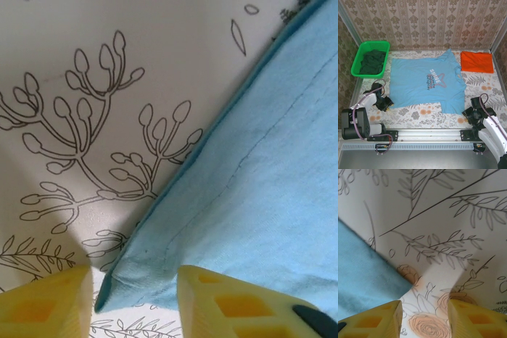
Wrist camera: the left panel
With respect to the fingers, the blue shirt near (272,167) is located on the right.
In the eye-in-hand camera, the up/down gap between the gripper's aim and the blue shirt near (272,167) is 0.035 m up.
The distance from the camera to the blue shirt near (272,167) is 0.090 m.
